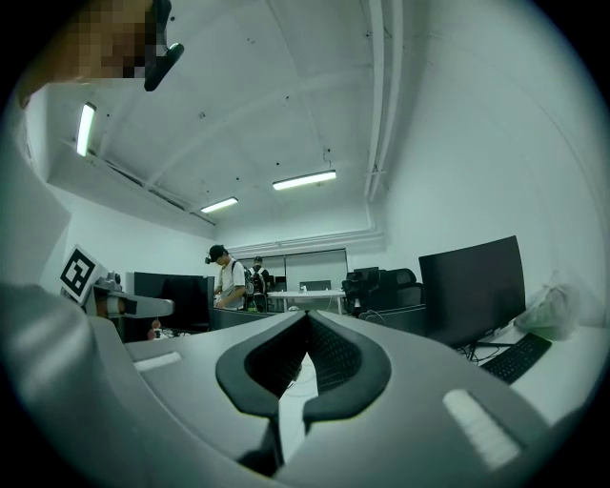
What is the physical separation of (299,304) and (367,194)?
3.266 m

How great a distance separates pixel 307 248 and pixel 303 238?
65.2cm

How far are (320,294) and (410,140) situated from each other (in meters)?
3.154

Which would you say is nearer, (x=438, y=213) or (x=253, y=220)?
(x=438, y=213)

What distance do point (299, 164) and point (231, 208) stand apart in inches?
106.31

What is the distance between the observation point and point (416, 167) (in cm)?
148.7

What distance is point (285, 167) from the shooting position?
2.894 m

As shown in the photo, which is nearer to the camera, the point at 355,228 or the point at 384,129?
the point at 384,129

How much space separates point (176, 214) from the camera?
3439 mm

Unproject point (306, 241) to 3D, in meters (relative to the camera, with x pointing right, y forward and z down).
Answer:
(-0.020, 3.572, 0.029)

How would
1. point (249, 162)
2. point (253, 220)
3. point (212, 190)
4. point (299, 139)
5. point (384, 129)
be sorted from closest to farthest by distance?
point (384, 129) → point (299, 139) → point (249, 162) → point (212, 190) → point (253, 220)

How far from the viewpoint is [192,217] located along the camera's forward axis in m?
3.966

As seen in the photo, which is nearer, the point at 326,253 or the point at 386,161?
the point at 386,161

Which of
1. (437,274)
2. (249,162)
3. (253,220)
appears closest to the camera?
(437,274)

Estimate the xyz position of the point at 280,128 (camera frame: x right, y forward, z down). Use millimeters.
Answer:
(-443, 2011, -1877)

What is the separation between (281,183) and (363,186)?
2160 mm

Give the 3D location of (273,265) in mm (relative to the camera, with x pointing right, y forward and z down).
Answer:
(-1039, 4246, 761)

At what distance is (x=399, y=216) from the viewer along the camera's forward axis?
236.9 cm

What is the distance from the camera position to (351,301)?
2.591 metres

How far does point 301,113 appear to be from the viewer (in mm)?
1788

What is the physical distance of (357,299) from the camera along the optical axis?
254.6cm

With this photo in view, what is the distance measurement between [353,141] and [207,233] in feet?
16.940

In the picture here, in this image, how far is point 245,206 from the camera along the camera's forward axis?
414.6cm
